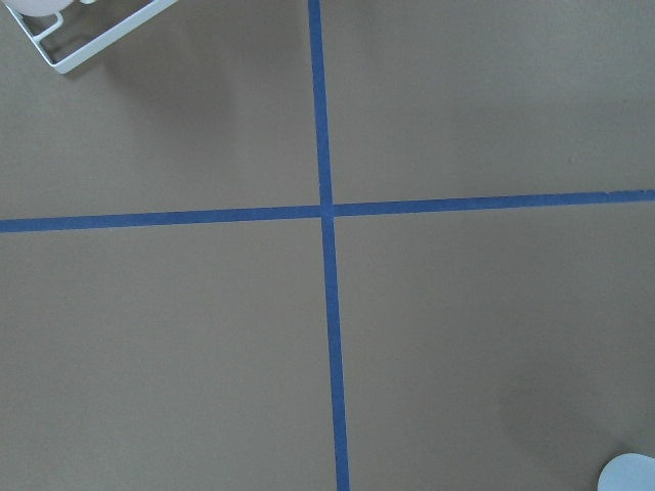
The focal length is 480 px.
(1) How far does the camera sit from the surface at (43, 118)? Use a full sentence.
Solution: The camera is separated from the surface at (43, 118) by 14.9 in.
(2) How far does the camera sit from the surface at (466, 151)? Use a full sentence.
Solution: The camera is separated from the surface at (466, 151) by 15.5 in.
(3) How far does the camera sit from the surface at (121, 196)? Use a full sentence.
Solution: The camera is separated from the surface at (121, 196) by 14.8 in.
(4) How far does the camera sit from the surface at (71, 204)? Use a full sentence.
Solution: The camera is separated from the surface at (71, 204) by 14.8 in.
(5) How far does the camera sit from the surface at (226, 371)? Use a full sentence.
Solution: The camera is separated from the surface at (226, 371) by 14.7 in.
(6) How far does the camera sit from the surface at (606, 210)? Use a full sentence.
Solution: The camera is separated from the surface at (606, 210) by 15.6 in.
